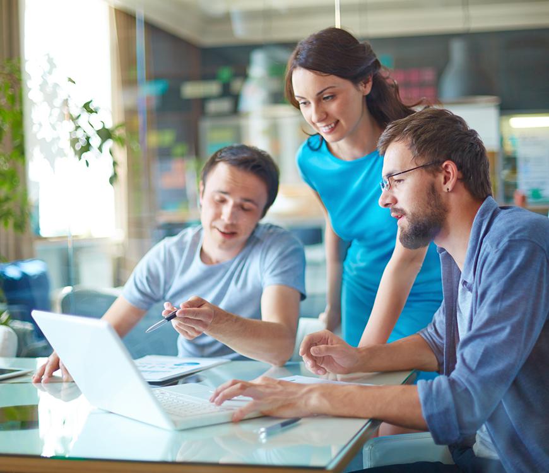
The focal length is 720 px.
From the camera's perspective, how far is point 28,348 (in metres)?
2.68

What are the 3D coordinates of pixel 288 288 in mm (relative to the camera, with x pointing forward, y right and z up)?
(1882, 37, -136)

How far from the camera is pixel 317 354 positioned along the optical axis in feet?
4.70

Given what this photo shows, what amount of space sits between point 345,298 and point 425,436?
84 centimetres

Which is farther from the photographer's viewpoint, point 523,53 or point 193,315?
point 523,53

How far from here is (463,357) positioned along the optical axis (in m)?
1.16

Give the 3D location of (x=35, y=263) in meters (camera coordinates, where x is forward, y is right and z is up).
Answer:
(4.05, -1.34, -0.15)

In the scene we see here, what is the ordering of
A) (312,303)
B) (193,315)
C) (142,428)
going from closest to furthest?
1. (142,428)
2. (193,315)
3. (312,303)

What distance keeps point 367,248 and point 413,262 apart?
1.12 feet

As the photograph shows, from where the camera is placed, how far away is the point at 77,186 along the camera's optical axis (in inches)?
175

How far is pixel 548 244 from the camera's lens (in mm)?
1178

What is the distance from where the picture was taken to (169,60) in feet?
19.3

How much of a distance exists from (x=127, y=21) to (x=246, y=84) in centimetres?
119

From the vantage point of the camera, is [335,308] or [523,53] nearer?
[335,308]

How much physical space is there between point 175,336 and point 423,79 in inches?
145

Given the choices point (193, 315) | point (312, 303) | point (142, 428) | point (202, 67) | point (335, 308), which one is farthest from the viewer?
point (202, 67)

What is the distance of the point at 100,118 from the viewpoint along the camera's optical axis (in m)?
3.67

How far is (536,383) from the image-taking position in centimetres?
120

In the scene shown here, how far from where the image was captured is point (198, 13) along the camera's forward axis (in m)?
5.76

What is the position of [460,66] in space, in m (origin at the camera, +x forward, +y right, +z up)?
(5.09, 1.32, 1.20)

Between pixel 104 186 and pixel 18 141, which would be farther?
pixel 104 186

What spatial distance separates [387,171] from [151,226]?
4.50 m

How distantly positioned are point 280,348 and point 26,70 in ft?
8.04
